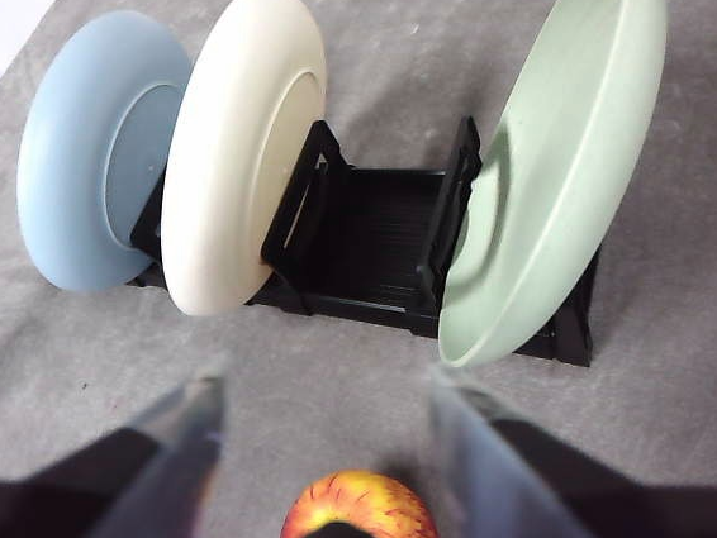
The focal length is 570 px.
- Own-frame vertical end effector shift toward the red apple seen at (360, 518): Down.
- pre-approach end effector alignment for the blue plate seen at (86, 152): Left: 0.138 m, up: 0.013 m.
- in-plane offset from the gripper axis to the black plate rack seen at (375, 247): Right: 0.033 m, down: 0.060 m.
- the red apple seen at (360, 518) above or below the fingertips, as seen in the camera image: Below.
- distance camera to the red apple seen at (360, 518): 0.255 m.
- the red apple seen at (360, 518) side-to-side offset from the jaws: Right: 0.014 m.
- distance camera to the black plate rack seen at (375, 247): 0.395 m.
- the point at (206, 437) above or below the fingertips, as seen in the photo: Below.
